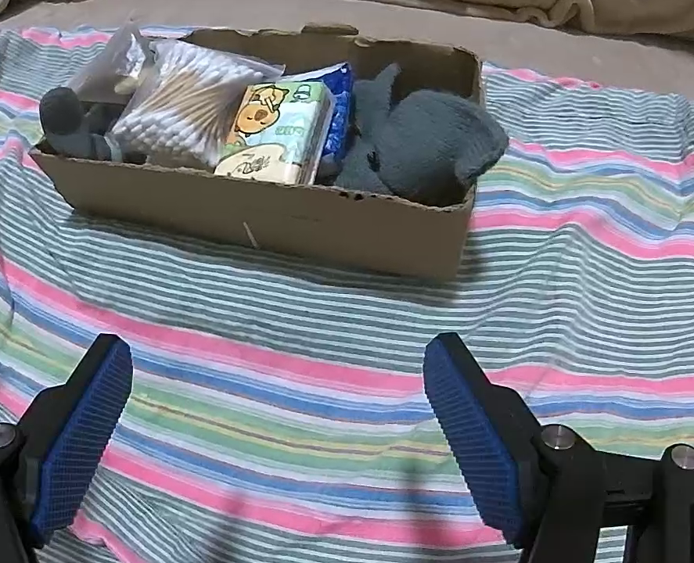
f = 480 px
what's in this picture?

A cardboard box holding a bag of cotton swabs, a tissue-style packet with a cartoon animal, a blue packet and dark grey fabric items sits on a striped cloth, with two gripper fingers in the foreground.

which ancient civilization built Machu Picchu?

the Inca

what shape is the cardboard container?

rectangular, open-topped

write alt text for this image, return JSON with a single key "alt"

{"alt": "Open gripper facing a cardboard box of small household items on a colourful striped cloth"}

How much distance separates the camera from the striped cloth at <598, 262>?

The depth of the striped cloth at <598, 262> is 26.0 cm.

